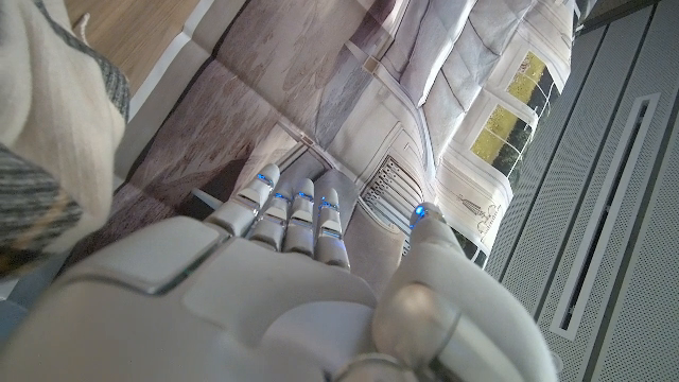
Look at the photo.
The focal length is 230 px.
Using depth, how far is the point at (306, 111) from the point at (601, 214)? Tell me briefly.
It comes to 1408 mm.
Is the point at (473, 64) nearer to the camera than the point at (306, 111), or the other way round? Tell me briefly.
That's the point at (306, 111).
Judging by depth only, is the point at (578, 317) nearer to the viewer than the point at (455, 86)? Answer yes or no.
no
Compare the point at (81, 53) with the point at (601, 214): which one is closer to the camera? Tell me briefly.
The point at (81, 53) is closer.
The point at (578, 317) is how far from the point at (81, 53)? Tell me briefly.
The distance is about 1517 mm.
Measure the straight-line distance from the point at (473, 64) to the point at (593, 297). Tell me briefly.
About 1024 mm apart.
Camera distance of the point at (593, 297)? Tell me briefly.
Approximately 958 mm.
